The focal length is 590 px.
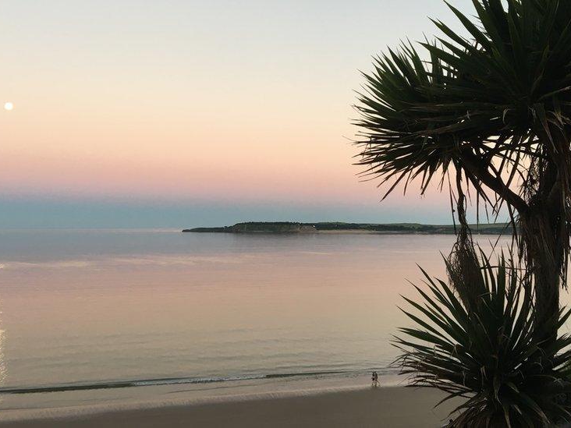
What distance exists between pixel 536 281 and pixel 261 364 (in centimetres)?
1053

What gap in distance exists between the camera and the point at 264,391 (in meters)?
11.7

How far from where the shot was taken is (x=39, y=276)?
146 feet

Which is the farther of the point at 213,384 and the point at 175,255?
the point at 175,255

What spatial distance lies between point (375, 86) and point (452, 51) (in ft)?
5.73

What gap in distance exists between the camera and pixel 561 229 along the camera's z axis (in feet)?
17.4

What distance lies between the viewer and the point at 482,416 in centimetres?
508

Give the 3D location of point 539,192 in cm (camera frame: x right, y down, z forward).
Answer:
(238, -20, 558)

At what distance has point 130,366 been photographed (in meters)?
14.6

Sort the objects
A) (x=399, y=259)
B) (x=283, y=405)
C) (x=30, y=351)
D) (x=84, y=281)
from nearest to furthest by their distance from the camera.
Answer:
(x=283, y=405) → (x=30, y=351) → (x=84, y=281) → (x=399, y=259)

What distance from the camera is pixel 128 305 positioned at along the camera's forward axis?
2715 centimetres

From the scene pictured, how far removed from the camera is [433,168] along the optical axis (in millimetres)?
6486

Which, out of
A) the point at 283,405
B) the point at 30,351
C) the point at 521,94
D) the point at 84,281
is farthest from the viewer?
the point at 84,281

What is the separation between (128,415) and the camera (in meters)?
9.15

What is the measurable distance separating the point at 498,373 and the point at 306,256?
74.9 m

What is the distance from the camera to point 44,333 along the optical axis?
19654mm

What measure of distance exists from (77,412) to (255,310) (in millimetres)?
16420

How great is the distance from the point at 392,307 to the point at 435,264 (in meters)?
34.3

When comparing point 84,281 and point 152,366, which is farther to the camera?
point 84,281

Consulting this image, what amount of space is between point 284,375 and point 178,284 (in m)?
25.8

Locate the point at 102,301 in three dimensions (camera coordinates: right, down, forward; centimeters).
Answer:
(-897, 428, 2868)

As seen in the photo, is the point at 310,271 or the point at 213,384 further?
the point at 310,271

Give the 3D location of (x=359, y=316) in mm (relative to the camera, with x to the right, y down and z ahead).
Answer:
(3062, 4240, 24346)
